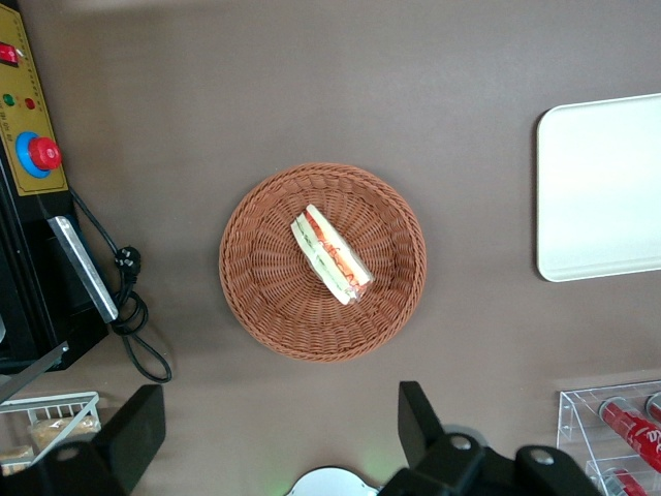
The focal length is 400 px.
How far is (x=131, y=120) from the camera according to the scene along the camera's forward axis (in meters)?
0.571

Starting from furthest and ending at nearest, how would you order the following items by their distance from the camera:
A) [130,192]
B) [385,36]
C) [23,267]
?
[130,192]
[385,36]
[23,267]

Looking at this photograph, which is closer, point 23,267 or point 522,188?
point 23,267

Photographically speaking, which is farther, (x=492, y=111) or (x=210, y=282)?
(x=210, y=282)

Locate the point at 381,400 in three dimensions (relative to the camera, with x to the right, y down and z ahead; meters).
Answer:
(0.083, 0.252, 0.686)

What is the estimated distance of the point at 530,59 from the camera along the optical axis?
1.833 ft

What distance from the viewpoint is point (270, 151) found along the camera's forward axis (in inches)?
22.99

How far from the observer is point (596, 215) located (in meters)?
0.611

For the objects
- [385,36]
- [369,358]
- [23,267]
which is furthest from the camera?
[369,358]

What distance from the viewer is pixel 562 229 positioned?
61.6 cm

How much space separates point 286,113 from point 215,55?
124 mm

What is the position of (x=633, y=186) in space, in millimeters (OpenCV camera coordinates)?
(454, -101, 601)

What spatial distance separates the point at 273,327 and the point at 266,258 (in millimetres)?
106

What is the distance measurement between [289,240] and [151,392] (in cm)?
47.1

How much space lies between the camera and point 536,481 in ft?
0.295

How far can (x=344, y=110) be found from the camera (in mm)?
571

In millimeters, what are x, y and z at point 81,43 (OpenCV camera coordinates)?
(-346, -287, 547)

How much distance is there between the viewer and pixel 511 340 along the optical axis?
663mm

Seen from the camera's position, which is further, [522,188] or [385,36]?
[522,188]

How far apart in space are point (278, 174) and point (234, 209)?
0.106 metres

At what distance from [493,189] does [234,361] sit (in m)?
0.493

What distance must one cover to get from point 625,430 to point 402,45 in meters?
0.687

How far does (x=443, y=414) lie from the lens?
0.695 metres
